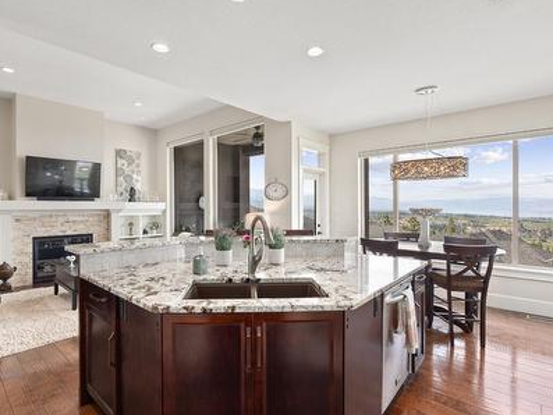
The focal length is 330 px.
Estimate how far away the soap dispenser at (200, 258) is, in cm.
213.7
